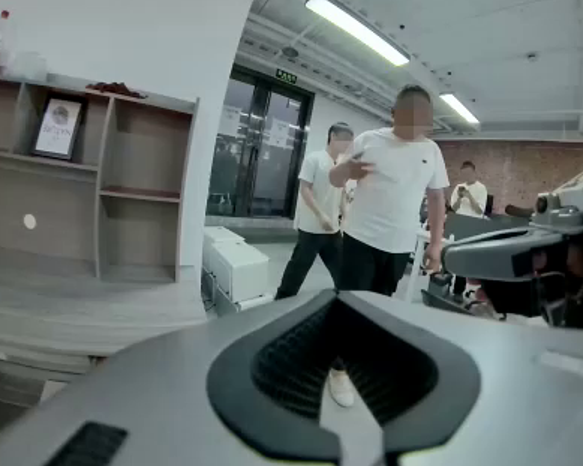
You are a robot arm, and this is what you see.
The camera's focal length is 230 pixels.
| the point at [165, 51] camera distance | 61 centimeters |
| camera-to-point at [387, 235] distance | 110 centimeters |
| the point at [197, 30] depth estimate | 63 centimeters |
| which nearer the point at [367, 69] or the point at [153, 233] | the point at [153, 233] |
